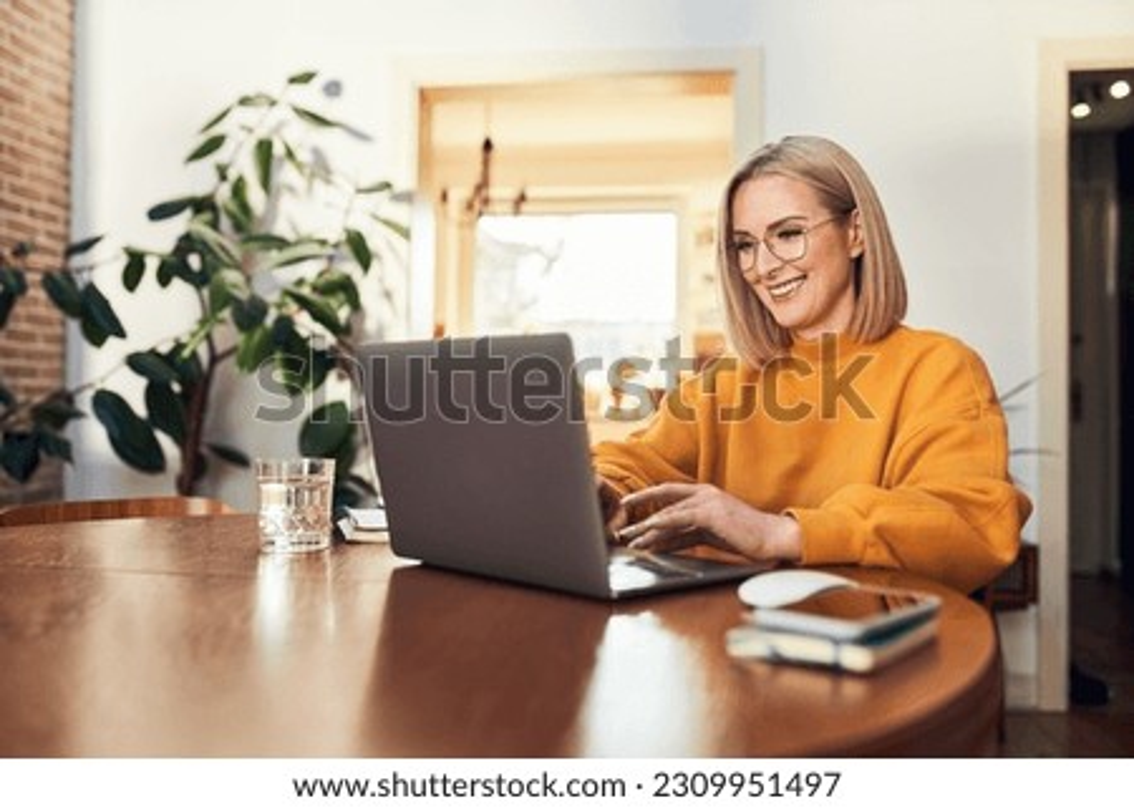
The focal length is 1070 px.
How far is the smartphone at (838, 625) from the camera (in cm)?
78.9
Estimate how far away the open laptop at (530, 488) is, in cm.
105.3
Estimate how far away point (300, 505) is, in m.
1.402
